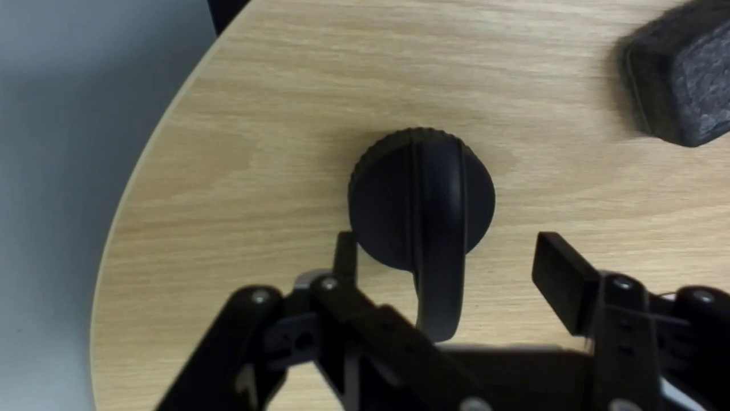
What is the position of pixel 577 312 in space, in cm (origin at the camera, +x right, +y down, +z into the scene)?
(6.5, 3.3, 13.1)

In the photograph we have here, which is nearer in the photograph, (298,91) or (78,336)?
(298,91)

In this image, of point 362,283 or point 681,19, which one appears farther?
point 362,283

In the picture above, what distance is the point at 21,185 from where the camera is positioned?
25.5 centimetres

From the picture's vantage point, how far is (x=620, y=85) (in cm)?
19.0

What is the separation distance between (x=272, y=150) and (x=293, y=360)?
0.334 feet

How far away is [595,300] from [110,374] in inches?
10.30

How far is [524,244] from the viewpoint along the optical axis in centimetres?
23.0

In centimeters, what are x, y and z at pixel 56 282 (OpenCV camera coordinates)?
(-19.9, 4.8, 26.7)

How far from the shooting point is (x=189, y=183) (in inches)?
7.59

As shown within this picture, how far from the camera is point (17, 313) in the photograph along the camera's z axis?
243 mm

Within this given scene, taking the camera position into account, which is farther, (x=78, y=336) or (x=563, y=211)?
(x=78, y=336)

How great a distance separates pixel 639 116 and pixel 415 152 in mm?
123

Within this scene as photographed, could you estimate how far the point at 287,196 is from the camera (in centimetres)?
20.1

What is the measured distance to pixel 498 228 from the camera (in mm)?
223

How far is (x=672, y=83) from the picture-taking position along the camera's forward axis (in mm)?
167

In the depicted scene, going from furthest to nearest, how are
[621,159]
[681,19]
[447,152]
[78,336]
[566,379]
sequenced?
[78,336], [621,159], [681,19], [447,152], [566,379]

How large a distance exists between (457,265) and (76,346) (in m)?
0.263

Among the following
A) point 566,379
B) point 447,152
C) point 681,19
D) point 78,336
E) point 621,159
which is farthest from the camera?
point 78,336

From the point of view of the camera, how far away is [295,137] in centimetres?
18.7

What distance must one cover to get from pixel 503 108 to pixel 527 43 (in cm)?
2.8

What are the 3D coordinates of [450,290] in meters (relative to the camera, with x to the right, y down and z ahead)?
(0.031, 0.032, 0.161)

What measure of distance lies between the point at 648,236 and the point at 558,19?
136 mm
